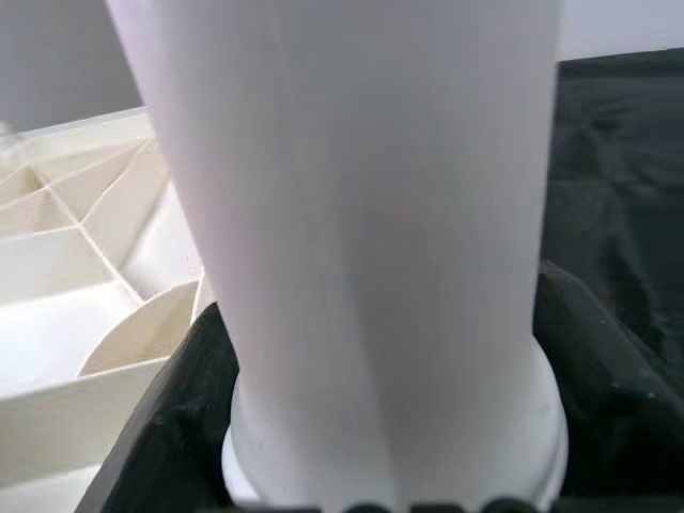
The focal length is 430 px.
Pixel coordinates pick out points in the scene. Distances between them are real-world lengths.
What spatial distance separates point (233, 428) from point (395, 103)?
5.0 centimetres

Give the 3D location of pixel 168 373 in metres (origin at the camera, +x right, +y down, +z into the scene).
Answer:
(-0.026, 0.018, 0.063)

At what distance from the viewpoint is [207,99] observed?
4.5 cm

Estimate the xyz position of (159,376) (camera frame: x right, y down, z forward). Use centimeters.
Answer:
(-2.7, 1.9, 6.4)

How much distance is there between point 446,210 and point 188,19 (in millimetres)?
33

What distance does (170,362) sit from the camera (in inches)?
2.61

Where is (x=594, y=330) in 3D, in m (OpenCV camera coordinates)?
(0.036, 0.012, 0.061)

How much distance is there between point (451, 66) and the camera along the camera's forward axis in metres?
0.042

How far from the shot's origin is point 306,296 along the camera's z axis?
54 millimetres

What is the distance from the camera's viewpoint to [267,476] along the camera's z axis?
59mm

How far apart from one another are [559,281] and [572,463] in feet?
0.091

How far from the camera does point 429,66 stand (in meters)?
0.042

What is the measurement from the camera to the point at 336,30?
0.039 m

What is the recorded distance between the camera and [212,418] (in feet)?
0.198

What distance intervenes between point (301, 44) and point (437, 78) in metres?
0.014

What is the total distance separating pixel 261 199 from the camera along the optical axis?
4.9 cm

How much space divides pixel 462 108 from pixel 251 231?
27 mm
